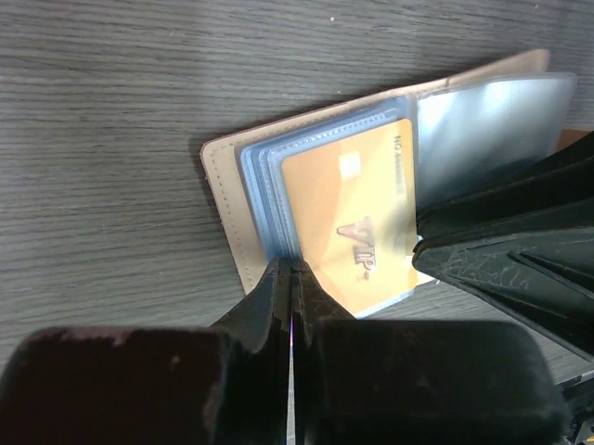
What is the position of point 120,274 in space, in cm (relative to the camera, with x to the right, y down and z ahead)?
(-6.6, 1.9, 13.4)

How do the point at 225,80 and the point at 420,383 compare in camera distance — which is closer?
the point at 420,383

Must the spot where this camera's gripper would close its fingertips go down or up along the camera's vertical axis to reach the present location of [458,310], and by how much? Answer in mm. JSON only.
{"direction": "down", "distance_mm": 34}

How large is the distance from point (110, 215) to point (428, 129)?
128 mm

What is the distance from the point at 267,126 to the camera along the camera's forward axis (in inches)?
5.20

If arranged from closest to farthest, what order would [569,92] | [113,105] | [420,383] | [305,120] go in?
1. [420,383]
2. [113,105]
3. [305,120]
4. [569,92]

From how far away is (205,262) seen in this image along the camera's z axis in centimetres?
14.6

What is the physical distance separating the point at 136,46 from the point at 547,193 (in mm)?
160

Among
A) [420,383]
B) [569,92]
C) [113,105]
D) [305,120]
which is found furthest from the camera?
[569,92]

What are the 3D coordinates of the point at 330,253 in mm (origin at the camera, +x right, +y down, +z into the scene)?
(14, 12, 150)

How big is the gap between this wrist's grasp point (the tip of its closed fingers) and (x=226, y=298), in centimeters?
3.1

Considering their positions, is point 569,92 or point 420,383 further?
point 569,92

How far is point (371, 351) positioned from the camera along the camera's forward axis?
0.107 ft

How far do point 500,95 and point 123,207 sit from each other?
0.158 metres

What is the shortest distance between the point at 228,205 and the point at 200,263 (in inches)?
1.08

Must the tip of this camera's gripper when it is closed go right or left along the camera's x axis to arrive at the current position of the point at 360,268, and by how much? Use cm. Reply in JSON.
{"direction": "right", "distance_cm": 3.1}

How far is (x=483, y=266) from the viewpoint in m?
0.142

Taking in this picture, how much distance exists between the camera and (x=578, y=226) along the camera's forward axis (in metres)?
0.119

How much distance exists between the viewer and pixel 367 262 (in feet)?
0.522

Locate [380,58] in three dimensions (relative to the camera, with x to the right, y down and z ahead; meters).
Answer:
(0.033, -0.067, 0.145)

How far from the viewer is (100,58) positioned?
110 mm

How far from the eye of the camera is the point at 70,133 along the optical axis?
0.113 meters

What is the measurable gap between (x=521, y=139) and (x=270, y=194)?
0.119m

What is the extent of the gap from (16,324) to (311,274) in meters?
0.104

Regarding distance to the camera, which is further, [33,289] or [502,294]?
[502,294]

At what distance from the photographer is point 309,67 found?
136 millimetres

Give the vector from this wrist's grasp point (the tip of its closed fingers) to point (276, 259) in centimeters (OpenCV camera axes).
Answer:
(-0.5, -0.5, -0.6)
